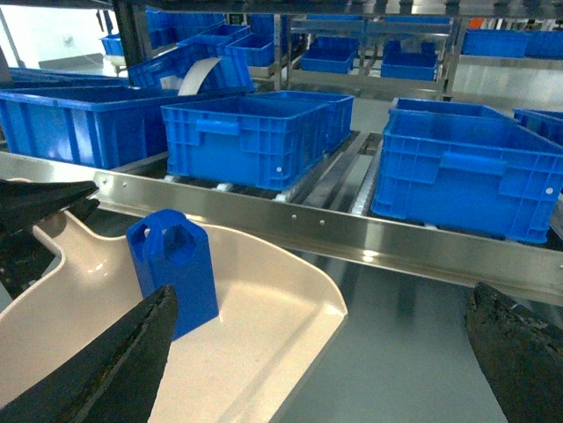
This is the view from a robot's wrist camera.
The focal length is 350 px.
Between the spot at pixel x=493, y=113 and the spot at pixel x=180, y=138, the nearer to the camera turns out to be the spot at pixel x=180, y=138.
In camera coordinates, the spot at pixel x=190, y=195 has a depth of 75.5 cm.
From the viewpoint of this photo, the spot at pixel x=529, y=375 is 7.6 cm away.
From the lens, the spot at pixel x=53, y=384 is about 6.3 cm away.
